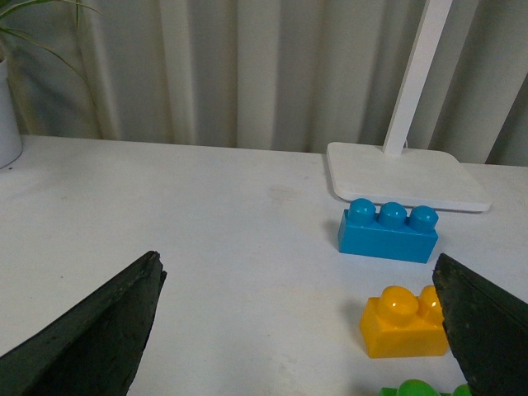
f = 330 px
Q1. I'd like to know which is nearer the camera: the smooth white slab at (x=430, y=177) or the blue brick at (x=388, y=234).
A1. The blue brick

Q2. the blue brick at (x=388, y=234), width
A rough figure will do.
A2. 61 mm

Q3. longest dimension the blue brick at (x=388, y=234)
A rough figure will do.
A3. 99 mm

